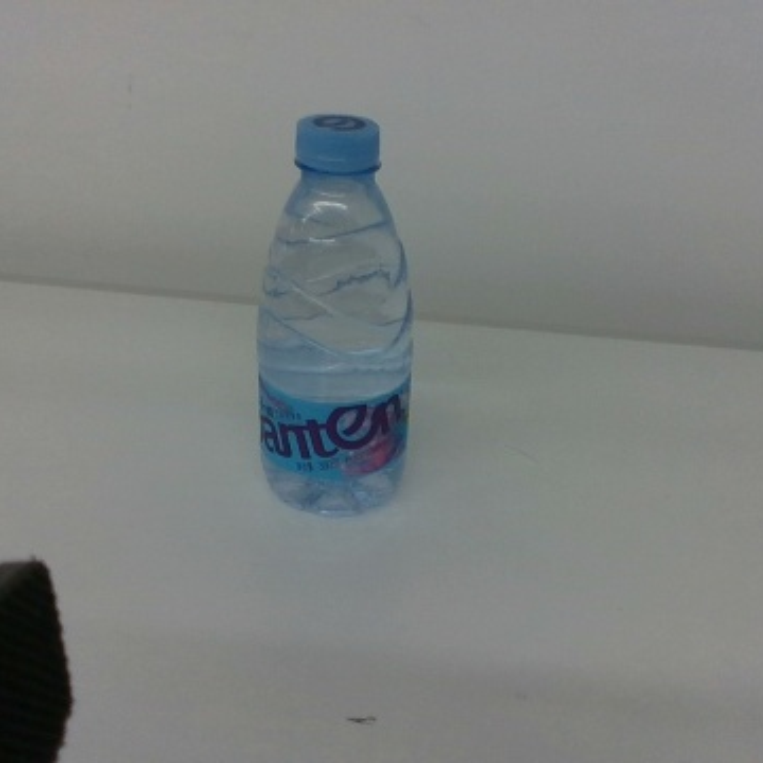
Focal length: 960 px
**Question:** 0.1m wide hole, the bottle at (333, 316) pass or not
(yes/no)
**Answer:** yes

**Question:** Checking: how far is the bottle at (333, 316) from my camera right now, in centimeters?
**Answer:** about 35.7cm

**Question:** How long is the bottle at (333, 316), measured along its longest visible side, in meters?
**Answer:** about 0.162m

